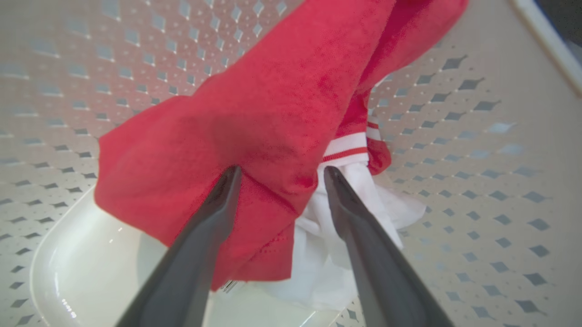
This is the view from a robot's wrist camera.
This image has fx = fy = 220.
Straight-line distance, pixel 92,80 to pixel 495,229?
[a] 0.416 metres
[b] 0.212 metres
b
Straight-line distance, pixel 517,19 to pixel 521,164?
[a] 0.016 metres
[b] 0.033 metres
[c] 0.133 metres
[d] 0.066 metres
d
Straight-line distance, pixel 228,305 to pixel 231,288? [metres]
0.012 metres
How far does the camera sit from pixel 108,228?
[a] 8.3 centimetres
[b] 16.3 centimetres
b
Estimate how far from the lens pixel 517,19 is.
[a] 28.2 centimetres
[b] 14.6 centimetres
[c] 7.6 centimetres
c
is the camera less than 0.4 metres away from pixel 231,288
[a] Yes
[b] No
a
